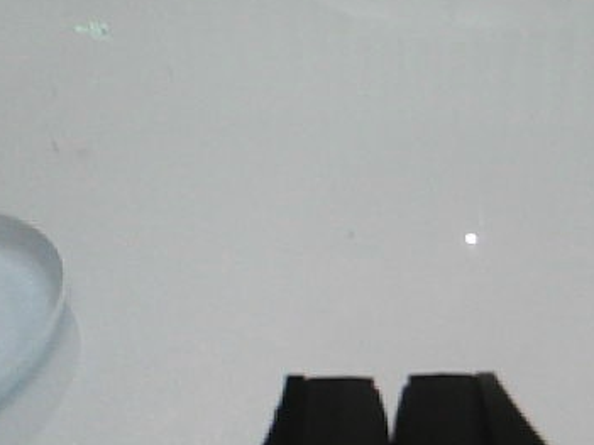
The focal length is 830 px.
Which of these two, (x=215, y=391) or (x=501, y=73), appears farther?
(x=501, y=73)

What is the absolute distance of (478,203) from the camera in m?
0.493

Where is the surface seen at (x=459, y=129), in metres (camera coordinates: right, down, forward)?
(0.112, -0.065, 0.569)

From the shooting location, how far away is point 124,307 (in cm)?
43.2

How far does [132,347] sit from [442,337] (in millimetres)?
148

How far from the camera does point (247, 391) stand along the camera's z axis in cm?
37.8

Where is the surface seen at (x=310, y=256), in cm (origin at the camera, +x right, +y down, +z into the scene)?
(0.8, 1.9, 45.8)

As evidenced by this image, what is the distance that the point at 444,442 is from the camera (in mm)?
96

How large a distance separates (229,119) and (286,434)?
508 mm

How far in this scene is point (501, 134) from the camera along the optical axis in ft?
1.845

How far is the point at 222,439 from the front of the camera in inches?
14.07

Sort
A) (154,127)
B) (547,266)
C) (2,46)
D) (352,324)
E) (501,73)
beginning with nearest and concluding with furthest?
(352,324), (547,266), (154,127), (501,73), (2,46)

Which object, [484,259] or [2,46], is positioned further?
[2,46]

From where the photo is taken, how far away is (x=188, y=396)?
0.378 meters

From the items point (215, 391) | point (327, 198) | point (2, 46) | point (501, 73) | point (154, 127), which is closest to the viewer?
point (215, 391)

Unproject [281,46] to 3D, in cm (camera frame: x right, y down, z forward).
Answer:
(-1.2, -14.7, 69.7)

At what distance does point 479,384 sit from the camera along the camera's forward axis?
10.8 cm

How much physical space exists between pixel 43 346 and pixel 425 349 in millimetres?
177

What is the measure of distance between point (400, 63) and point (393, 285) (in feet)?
0.933

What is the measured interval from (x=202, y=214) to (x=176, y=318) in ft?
0.304

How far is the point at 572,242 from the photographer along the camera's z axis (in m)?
0.457

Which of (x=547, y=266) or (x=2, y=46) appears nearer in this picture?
(x=547, y=266)
